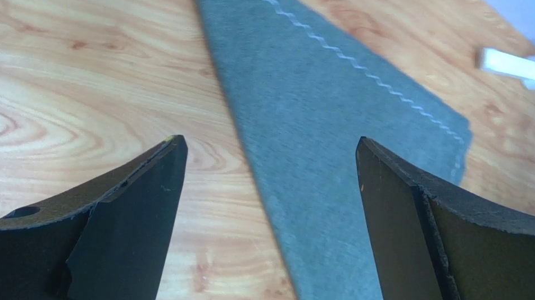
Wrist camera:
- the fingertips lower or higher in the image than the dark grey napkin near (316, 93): Lower.
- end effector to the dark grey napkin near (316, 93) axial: 0.164 meters.
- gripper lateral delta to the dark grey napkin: 0.043 meters right.
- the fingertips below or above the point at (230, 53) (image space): Below.
